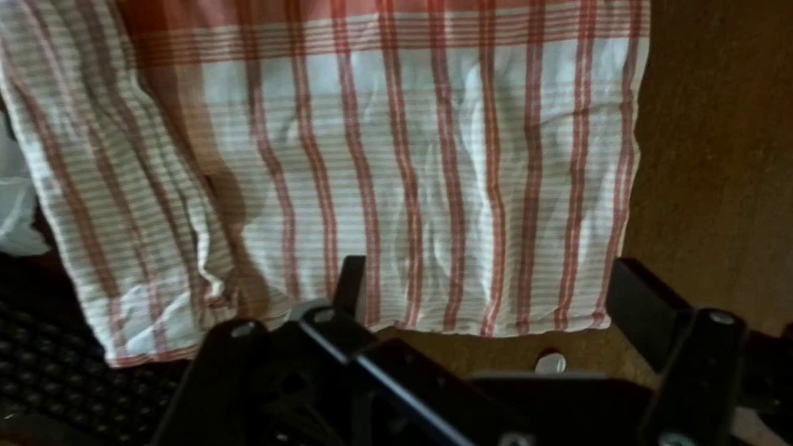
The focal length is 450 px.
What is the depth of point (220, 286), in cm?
31.0
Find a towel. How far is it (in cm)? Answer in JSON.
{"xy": [421, 166], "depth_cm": 29.4}
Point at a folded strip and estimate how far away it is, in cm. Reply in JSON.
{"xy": [118, 204], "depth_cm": 30.0}
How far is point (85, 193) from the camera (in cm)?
28.8
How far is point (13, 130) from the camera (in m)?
0.288
